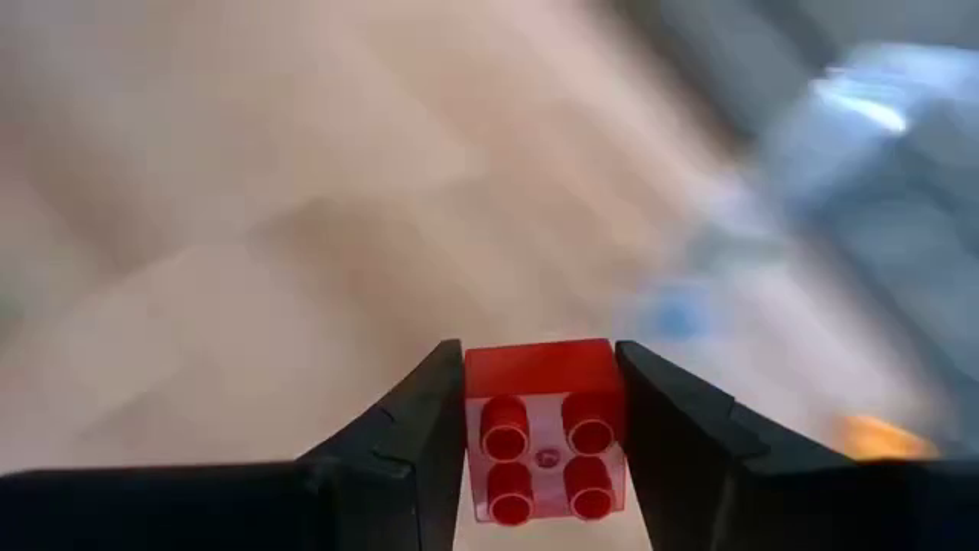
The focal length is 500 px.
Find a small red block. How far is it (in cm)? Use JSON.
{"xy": [543, 426], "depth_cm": 9.3}
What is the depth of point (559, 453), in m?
0.10
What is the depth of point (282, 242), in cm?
27.3
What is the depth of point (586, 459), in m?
0.10
